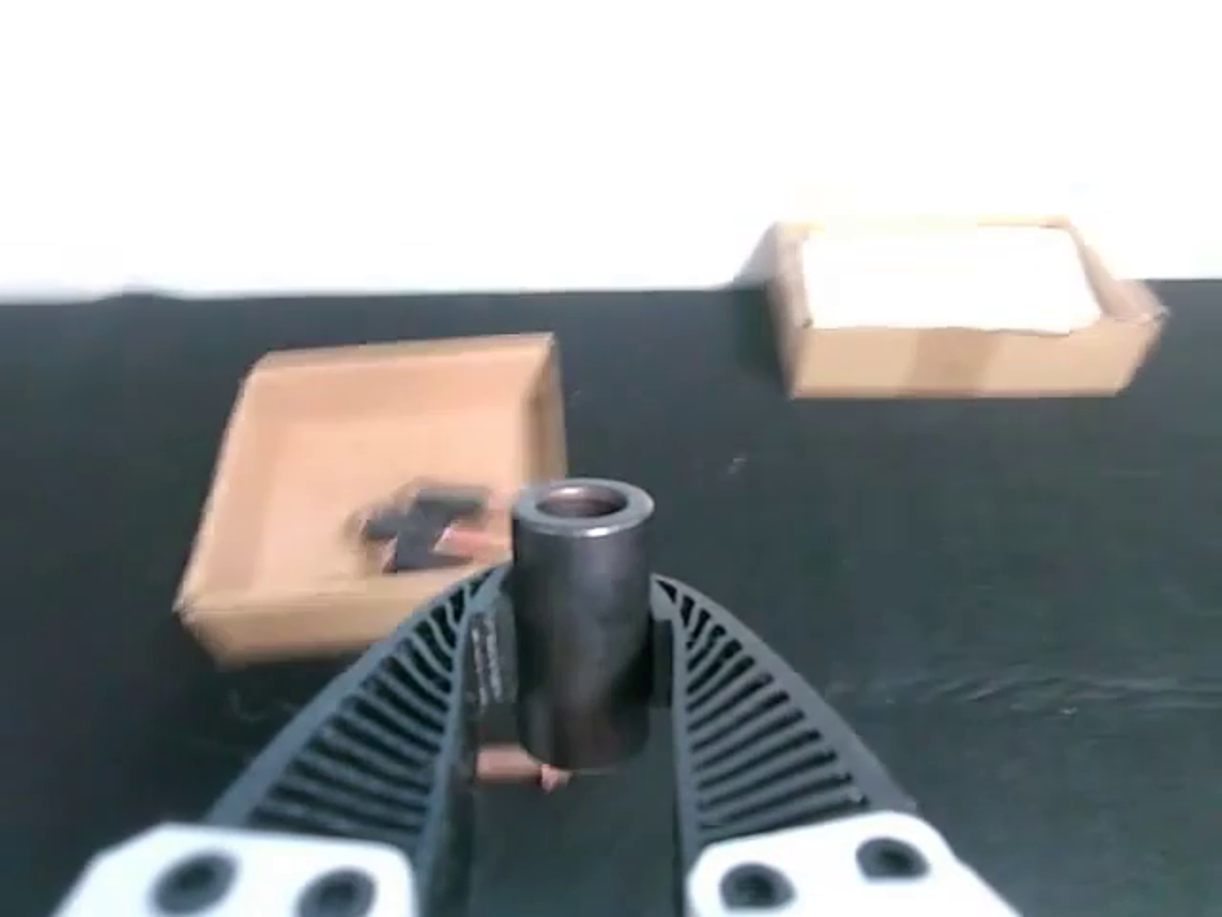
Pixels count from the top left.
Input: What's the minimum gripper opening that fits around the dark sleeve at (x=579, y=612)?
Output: 19 mm
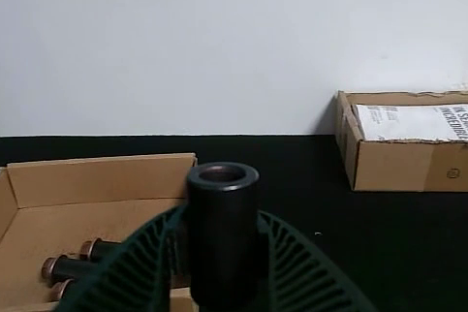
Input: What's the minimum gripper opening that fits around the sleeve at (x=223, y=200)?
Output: 19 mm
